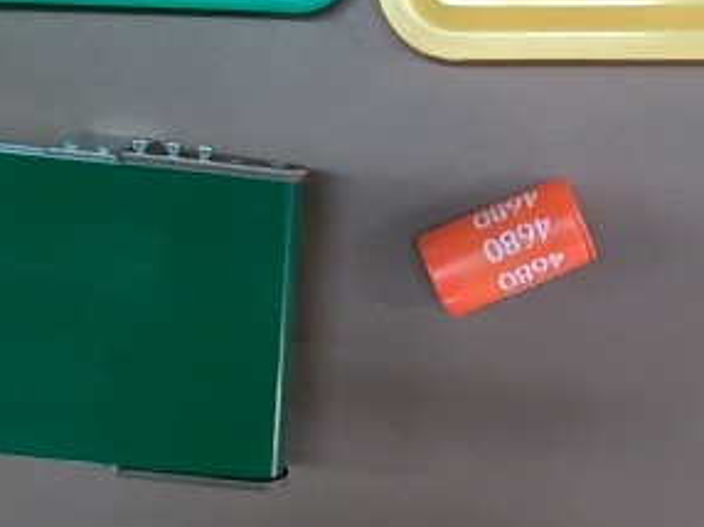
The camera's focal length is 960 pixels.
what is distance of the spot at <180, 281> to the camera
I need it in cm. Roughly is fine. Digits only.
45
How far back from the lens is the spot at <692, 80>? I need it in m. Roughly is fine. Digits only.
0.47
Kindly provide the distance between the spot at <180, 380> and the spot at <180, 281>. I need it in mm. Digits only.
49
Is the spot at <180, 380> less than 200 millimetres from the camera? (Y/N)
N
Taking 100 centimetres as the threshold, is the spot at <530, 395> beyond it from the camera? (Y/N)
N
